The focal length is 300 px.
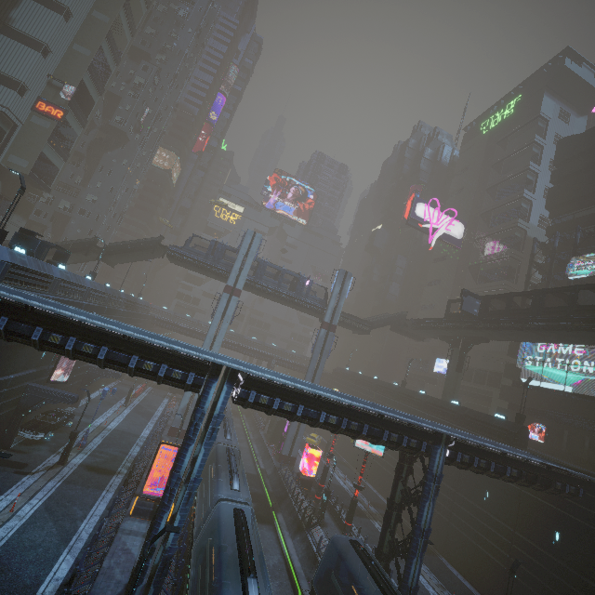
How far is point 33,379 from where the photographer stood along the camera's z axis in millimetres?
23766

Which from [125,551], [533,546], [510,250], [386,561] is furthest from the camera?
[510,250]

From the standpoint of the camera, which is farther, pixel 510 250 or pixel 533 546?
pixel 510 250

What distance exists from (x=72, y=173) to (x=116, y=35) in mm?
24710

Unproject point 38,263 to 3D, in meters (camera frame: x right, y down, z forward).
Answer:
(-17.76, -2.33, 20.41)

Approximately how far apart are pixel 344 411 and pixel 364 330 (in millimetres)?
29657

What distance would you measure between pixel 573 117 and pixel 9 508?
96.9 metres

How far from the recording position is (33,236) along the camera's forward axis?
22406 millimetres

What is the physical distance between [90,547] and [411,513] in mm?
17905

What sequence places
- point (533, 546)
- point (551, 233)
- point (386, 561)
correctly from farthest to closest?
point (551, 233)
point (533, 546)
point (386, 561)

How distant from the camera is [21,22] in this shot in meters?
36.5

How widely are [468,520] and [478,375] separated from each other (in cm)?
2741

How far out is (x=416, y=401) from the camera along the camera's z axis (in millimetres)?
39625

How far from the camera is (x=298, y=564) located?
21.3m

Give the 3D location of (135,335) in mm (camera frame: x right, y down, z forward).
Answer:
(-7264, 1686, 13320)

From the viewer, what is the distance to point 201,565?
51.5ft

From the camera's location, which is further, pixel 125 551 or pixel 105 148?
pixel 105 148

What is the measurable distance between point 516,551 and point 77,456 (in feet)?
118

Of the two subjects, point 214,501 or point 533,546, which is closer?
point 214,501

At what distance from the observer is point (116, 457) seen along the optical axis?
87.0 ft

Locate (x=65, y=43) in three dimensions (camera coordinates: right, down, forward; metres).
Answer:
(-31.02, -34.00, 39.78)

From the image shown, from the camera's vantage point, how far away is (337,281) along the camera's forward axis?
1673 inches

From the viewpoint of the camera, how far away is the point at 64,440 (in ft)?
87.0
